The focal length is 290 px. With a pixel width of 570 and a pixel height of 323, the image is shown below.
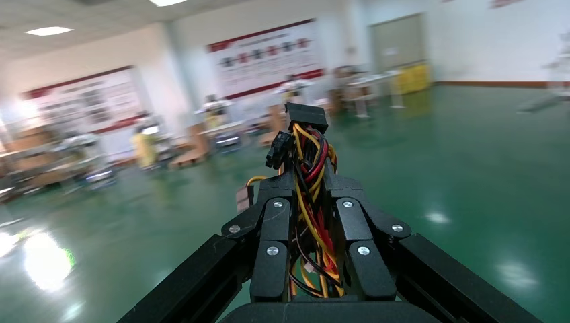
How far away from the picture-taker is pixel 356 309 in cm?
6.5

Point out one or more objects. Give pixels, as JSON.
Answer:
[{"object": "black connector", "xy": [305, 116]}]

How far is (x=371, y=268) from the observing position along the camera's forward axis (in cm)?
8.3
